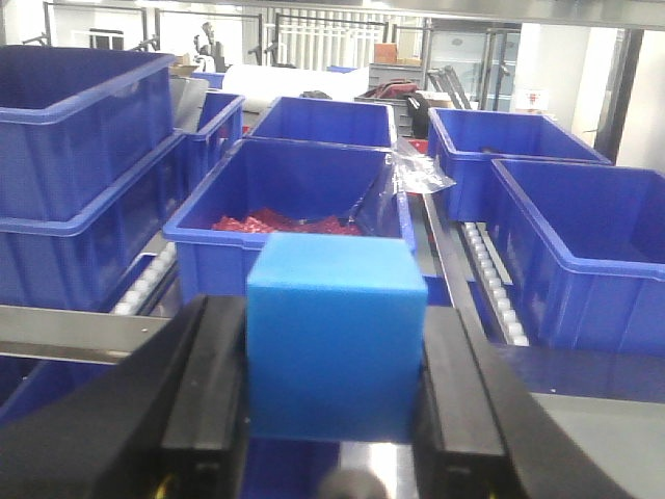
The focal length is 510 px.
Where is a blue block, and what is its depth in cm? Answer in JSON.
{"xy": [338, 301], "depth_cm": 9.2}
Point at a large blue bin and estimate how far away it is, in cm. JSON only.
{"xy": [576, 229], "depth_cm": 111.6}
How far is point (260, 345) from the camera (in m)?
0.097
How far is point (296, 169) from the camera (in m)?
1.116
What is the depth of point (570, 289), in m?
0.699
